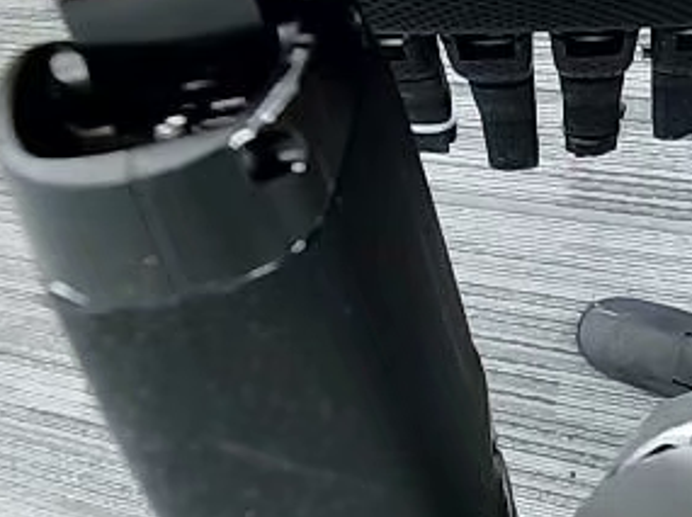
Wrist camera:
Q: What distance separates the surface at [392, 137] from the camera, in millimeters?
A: It's 69 millimetres away.
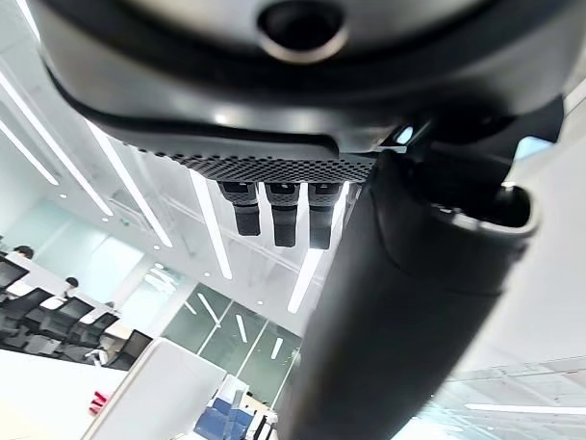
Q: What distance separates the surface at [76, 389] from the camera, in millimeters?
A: It's 871 millimetres away.
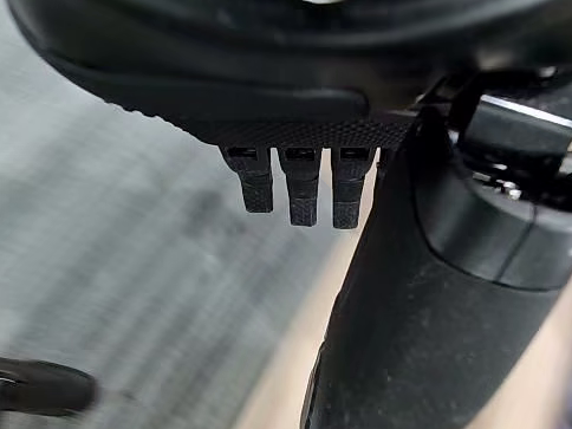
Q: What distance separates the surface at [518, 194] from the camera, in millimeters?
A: It's 48 millimetres away.
